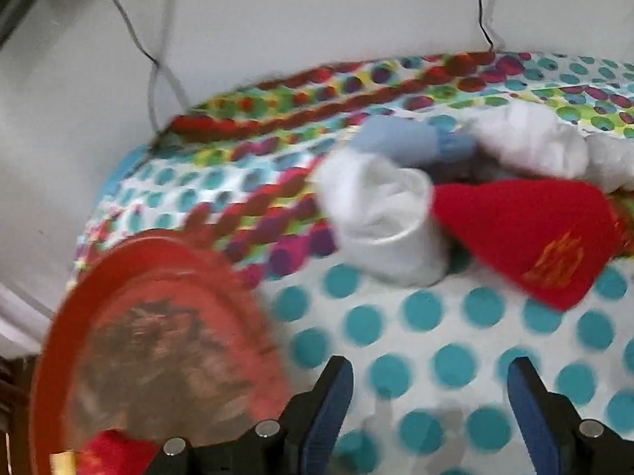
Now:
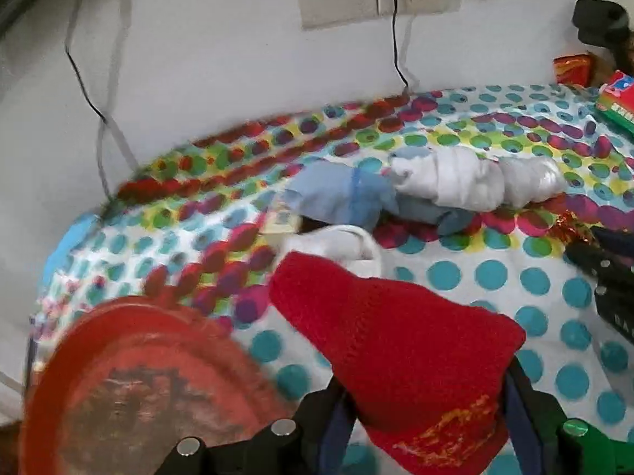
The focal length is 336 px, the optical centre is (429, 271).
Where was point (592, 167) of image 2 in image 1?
out of view
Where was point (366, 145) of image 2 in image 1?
[441, 101]
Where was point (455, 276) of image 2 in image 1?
hidden
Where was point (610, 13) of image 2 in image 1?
out of view
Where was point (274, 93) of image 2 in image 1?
[345, 40]
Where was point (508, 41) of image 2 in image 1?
[604, 12]
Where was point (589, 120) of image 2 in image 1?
out of view
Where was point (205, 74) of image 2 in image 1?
[271, 16]
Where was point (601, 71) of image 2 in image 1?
out of view
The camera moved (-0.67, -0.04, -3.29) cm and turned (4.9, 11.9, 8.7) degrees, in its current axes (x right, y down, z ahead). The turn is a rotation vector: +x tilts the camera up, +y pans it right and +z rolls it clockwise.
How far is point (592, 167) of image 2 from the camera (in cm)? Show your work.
Same point in image 1: out of view, so can't triangulate
Depth ≈ 31.7 cm
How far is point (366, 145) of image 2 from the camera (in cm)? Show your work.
Same point in image 1: (441, 101)
Lens distortion: too large to triangulate
Depth ≈ 32.3 cm
